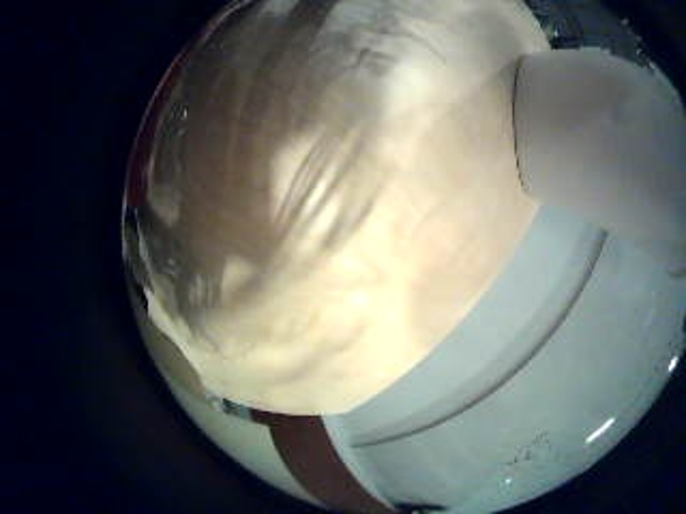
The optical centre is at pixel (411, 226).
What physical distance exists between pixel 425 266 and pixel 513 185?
112 millimetres

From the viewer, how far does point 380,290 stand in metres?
0.10

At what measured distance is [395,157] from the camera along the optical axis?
0.236 feet

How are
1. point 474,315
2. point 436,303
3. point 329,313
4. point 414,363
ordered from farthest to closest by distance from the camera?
point 474,315 → point 414,363 → point 436,303 → point 329,313

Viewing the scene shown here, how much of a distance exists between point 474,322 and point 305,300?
0.67m

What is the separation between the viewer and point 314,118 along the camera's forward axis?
0.159ft

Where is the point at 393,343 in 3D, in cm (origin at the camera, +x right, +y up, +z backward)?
(-1.9, -12.0, -14.1)

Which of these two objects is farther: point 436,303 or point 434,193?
point 436,303

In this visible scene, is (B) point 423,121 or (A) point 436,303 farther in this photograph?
(A) point 436,303

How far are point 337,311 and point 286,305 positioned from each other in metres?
0.03

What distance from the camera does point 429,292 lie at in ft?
0.43

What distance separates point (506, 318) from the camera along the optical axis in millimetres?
489

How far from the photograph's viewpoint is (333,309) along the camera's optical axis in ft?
0.29

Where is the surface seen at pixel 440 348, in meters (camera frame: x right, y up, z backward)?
(0.125, -0.531, -0.590)

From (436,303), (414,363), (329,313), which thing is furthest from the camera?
(414,363)

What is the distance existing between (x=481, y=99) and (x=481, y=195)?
0.07 m

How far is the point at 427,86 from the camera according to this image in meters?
0.06

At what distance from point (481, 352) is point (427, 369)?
26.9 cm

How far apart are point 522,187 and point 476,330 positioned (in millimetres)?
615

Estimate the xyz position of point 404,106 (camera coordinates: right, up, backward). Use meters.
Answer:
(-0.004, 0.055, -0.063)

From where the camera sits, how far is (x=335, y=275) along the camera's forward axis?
0.08 metres

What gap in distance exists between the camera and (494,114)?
90 millimetres

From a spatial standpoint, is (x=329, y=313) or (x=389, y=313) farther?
(x=389, y=313)
